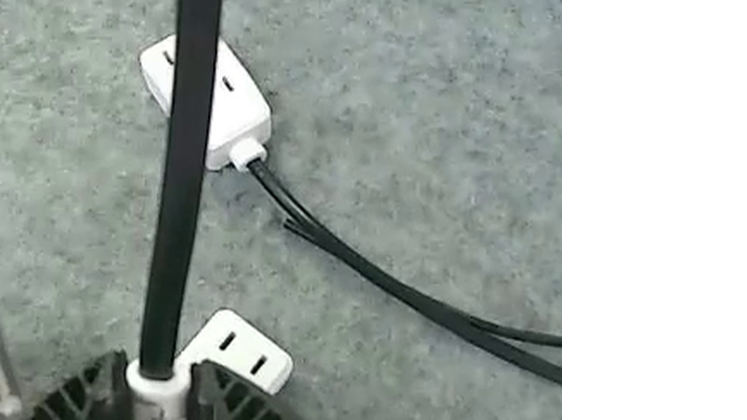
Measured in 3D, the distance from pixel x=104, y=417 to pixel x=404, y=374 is 0.16 meters.
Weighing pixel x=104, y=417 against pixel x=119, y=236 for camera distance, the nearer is pixel x=104, y=417.
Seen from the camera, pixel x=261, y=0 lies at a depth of 0.32 meters.
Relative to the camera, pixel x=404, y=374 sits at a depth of 0.26 meters.
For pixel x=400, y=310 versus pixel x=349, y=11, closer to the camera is pixel x=400, y=310.
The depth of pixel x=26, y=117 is 0.29 meters.
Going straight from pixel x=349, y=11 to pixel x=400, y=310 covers 0.13 meters.
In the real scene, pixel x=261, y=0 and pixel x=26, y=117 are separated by 0.11 meters, point to point.
